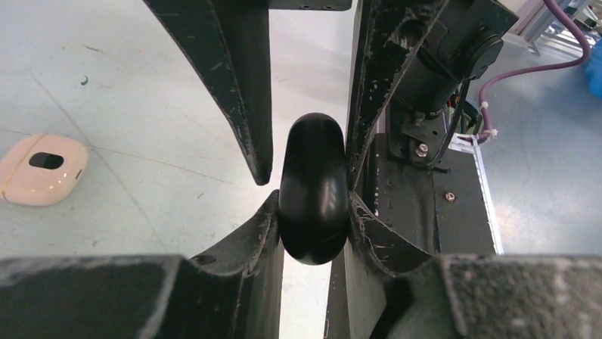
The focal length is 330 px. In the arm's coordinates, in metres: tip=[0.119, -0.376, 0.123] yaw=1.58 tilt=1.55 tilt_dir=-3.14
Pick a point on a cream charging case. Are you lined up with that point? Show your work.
Cream charging case: at (43, 165)
Spot straight below the gripper: (317, 196)
Offset right in the picture ≈ -0.169 m
Offset up in the picture ≈ 0.054 m
Picture right, in the arm's axes = (cos(yaw), sin(yaw)) = (cos(1.58), sin(1.58)) = (-0.009, 1.000)
Picture up, in the arm's axes = (-sin(yaw), cos(yaw)) = (-1.000, -0.009)
Move = offset right · picture right + offset up · picture up = -0.169 · (-0.009, 1.000) + 0.054 · (-1.000, -0.009) = (-0.052, -0.169) m
Goal = tip + move = (0.119, -0.376) + (-0.052, -0.169) = (0.067, -0.545) m
Distance to move = √((-0.052)² + (-0.169)²) = 0.177 m
Lined up (within 0.02 m)? 0.177 ≥ 0.02, so no
